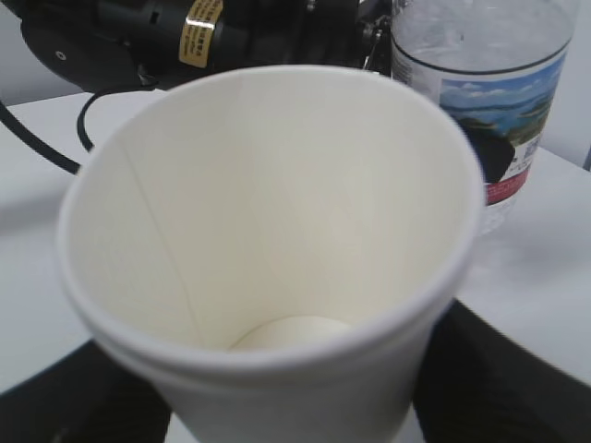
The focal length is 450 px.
| estimated depth of the point at (4, 293) | 30.6 centimetres |
| the point at (563, 197) z-depth | 36.2 centimetres |
| estimated depth of the point at (46, 181) | 42.5 centimetres |
| depth reading for the point at (53, 218) | 37.5 centimetres |
| distance camera to the point at (63, 93) | 63.1 centimetres |
| the point at (552, 403) depth (from camera) | 6.5 centimetres |
